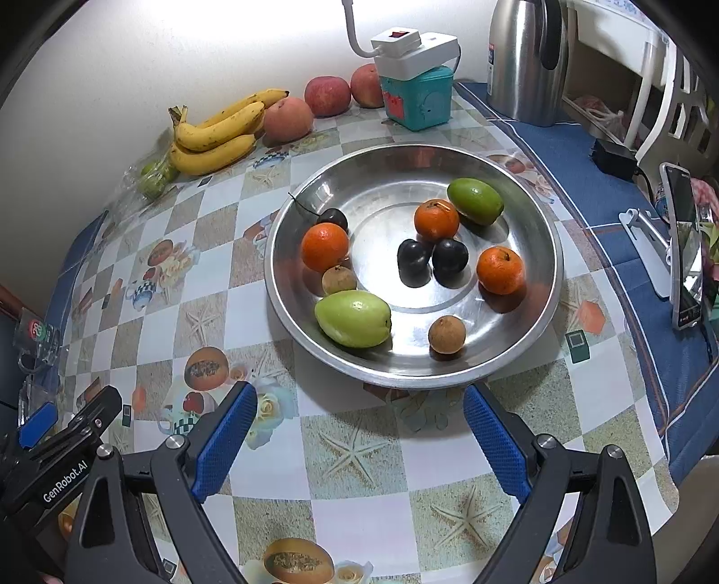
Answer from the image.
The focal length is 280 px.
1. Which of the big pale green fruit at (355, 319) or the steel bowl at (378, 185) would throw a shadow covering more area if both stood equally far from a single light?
The steel bowl.
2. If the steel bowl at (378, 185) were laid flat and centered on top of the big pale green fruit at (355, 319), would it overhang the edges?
Yes.
